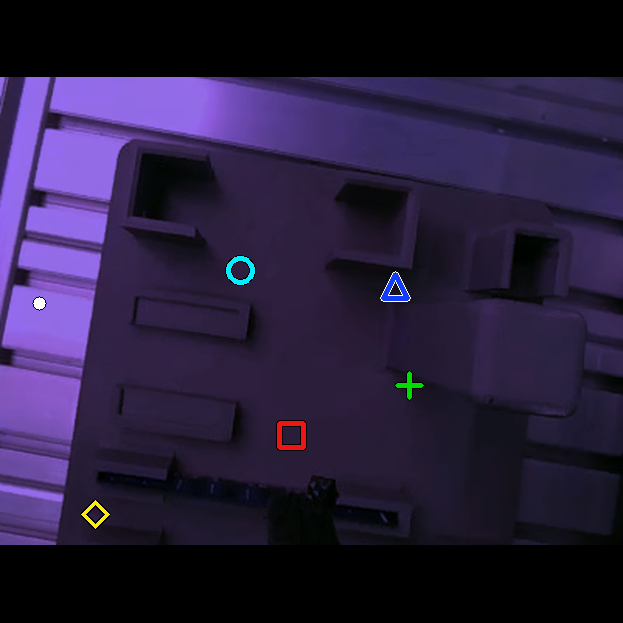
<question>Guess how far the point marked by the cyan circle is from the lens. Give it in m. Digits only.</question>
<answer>0.295</answer>
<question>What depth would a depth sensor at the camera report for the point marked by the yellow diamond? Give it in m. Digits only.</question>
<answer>0.288</answer>
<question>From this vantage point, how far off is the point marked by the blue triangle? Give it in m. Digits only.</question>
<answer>0.303</answer>
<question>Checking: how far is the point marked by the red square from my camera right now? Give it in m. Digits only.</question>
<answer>0.298</answer>
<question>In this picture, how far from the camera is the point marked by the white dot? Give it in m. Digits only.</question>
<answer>0.291</answer>
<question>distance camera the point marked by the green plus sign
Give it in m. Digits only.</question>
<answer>0.304</answer>
